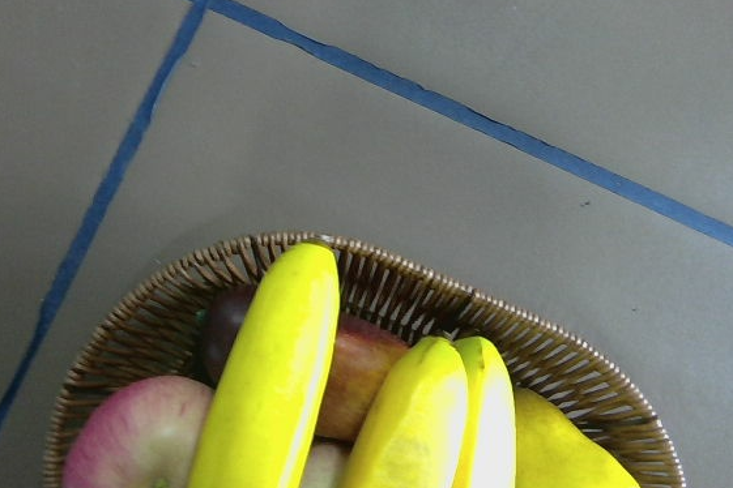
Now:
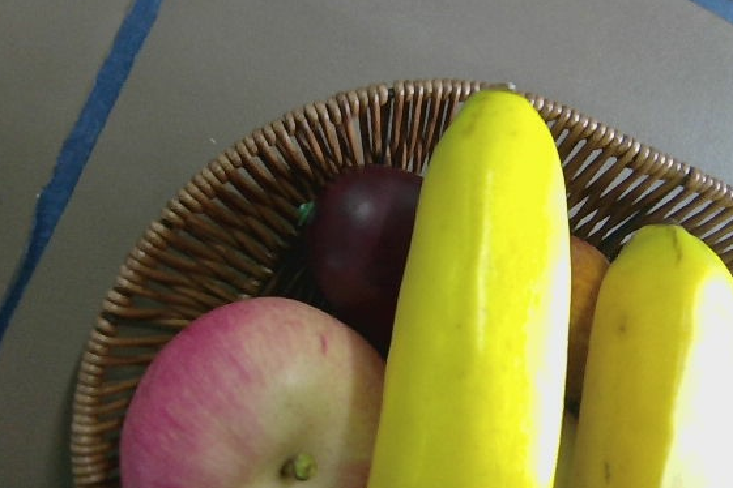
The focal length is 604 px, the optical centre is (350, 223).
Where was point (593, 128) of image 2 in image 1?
[398, 262]
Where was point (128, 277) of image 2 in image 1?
[81, 362]
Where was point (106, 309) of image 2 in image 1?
[66, 382]
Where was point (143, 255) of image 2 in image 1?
[90, 348]
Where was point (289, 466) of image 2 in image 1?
[153, 486]
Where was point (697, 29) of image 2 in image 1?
[522, 172]
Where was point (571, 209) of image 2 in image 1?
[406, 313]
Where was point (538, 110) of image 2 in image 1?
[355, 251]
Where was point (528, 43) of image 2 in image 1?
[386, 187]
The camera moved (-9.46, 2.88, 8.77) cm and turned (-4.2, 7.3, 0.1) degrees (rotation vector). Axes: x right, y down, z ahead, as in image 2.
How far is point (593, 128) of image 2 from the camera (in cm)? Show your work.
Same point in image 1: (398, 262)
Lens distortion: small
With the camera's turn undone = (398, 262) rotated by (4.2, -7.3, -0.1) degrees = (321, 218)
Shift in x = 321 - 593 = -272 px
Pixels from centre = 321 - 350 = -29 px
Depth = (focal length * move right - pixels from centre * move ahead) / shift = (604 * (-9.46) - (-29) * 8.77) / (-272) = (-5713.84 - (-254.33)) / (-272) = -5459.51 / (-272) = 20.1 cm
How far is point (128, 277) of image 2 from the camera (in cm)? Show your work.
Same point in image 1: (81, 362)
Lens distortion: small
With the camera's turn undone = (81, 362) rotated by (4.2, -7.3, -0.1) degrees = (-12, 324)
Shift in x = -12 - 128 = -140 px
Pixels from centre = -12 - 350 = -362 px
Depth = (focal length * move right - pixels from centre * move ahead) / shift = (604 * (-9.46) - (-362) * 8.77) / (-140) = (-5713.84 - (-3174.74)) / (-140) = -2539.1 / (-140) = 18.1 cm
